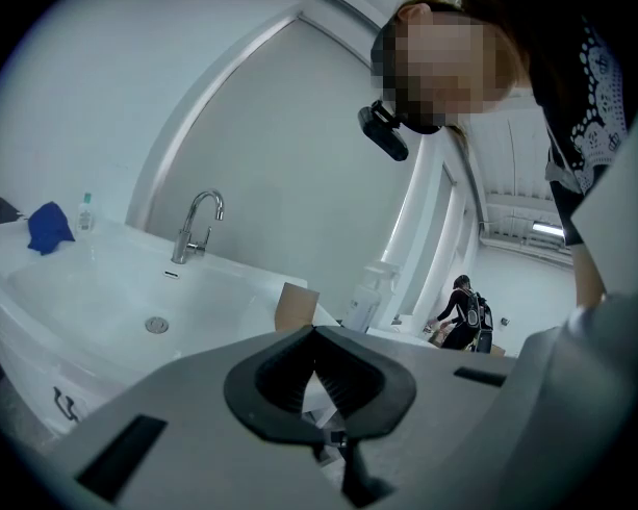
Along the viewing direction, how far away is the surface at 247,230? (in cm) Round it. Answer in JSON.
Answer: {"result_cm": 72}
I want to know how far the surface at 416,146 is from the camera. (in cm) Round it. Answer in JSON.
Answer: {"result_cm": 120}
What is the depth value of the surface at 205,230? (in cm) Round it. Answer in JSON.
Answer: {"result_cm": 62}
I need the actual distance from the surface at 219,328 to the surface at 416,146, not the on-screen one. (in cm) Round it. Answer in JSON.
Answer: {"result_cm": 193}
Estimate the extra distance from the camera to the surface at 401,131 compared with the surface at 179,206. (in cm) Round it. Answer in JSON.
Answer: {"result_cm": 53}
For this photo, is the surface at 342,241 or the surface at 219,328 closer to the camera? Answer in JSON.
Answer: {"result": "surface at 219,328"}
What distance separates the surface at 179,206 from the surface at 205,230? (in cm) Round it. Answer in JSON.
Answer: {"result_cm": 16}
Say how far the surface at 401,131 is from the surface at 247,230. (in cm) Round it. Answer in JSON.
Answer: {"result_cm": 147}
